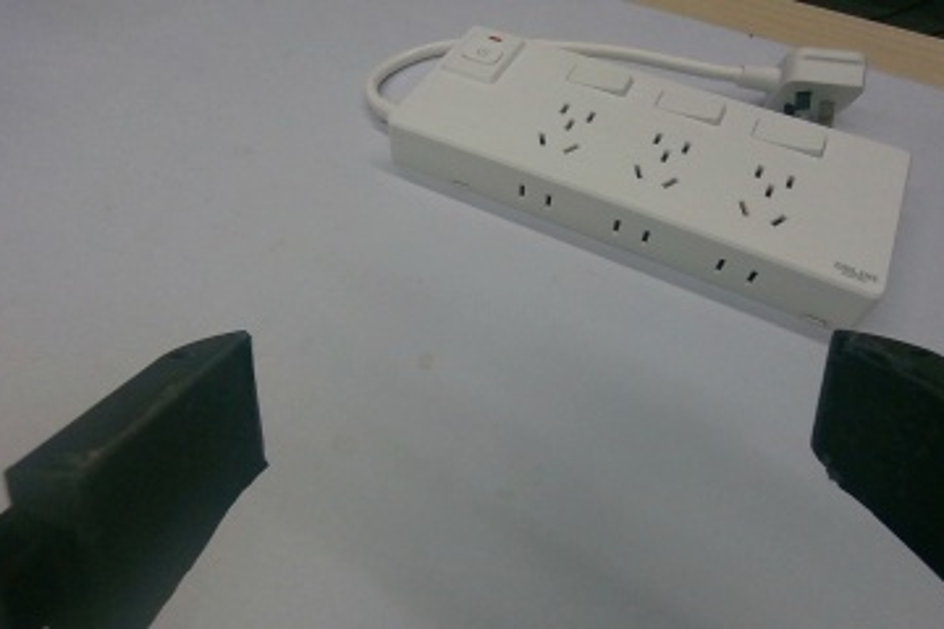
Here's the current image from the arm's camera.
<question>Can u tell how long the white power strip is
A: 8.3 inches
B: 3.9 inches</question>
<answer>A</answer>
